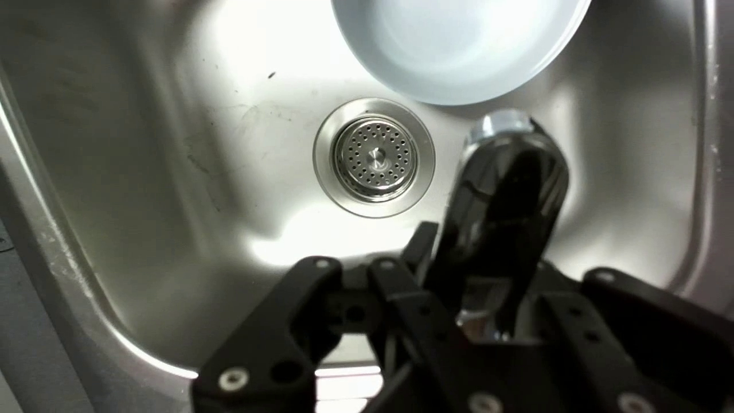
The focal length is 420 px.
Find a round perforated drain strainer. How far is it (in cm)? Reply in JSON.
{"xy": [373, 148], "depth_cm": 39.8}
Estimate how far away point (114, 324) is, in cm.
32.9
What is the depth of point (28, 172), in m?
0.296
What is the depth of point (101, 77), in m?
0.356
